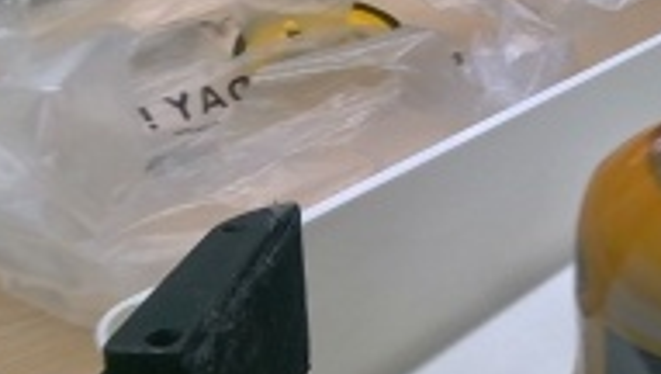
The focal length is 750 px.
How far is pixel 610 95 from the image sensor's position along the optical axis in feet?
0.907

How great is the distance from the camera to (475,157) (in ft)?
0.818

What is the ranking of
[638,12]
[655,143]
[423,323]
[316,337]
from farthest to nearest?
[638,12]
[423,323]
[316,337]
[655,143]

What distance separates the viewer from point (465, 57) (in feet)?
1.288

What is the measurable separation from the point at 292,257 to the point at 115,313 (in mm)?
114

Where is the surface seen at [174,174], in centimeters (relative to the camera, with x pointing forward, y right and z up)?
(23.6, -4.5, 0.3)

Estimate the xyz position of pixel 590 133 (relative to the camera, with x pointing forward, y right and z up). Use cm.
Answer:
(27.9, 10.0, 2.1)

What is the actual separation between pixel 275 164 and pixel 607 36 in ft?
0.641

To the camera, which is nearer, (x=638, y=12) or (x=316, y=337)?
(x=316, y=337)

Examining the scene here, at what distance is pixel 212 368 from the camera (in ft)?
0.244

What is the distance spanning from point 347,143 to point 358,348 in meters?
0.070

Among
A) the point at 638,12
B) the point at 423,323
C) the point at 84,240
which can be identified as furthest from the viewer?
the point at 638,12

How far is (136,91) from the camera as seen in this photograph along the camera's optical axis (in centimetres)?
35.8

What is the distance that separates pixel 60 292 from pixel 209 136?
65 mm

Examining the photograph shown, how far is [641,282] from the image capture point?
139mm

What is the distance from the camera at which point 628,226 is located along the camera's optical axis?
0.141 metres

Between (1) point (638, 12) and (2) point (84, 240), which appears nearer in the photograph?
(2) point (84, 240)

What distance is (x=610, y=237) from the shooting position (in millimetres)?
144

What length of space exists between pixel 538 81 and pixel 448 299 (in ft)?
0.425

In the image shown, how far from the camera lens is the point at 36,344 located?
0.303 metres

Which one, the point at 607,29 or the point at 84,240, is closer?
the point at 84,240

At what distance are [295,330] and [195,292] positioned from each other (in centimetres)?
2.4

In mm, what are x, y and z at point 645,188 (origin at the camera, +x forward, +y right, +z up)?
(140, 62, 0)
